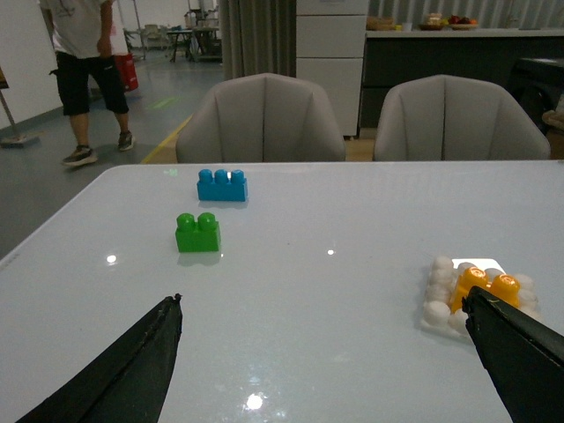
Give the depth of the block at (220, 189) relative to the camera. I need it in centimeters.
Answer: 69.2 cm
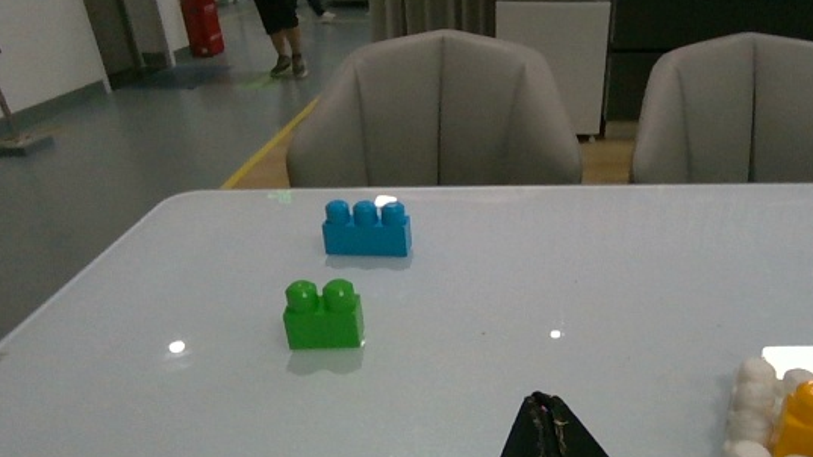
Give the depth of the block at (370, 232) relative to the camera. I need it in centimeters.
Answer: 67.4 cm
